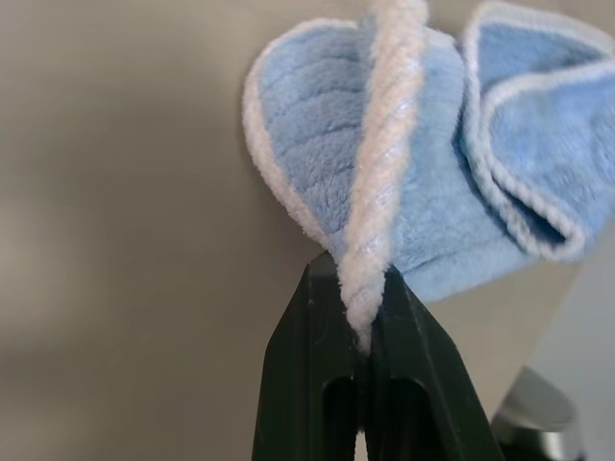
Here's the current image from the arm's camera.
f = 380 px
The point at column 427, row 324 vs the point at column 161, row 76, which is nearer the lens? Answer: the point at column 427, row 324
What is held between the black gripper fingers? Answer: The white edge of a blue cloth is held between the black fingers.
From the camera, how far is the point at column 378, row 411? Answer: about 6.2 cm
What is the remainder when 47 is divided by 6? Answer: It is 5
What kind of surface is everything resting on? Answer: A plain beige-brown surface
I need the actual distance from the point at column 402, row 301 to the white hem seen at column 377, row 191, not the on-screen one. Answer: about 2.0 cm
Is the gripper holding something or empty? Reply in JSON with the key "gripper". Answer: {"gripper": "holding something"}
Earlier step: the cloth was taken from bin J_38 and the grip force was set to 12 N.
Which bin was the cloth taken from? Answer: The cloth was taken from bin J_38.
Give me the depth of the white hem seen at column 377, row 191. Answer: about 6.8 cm
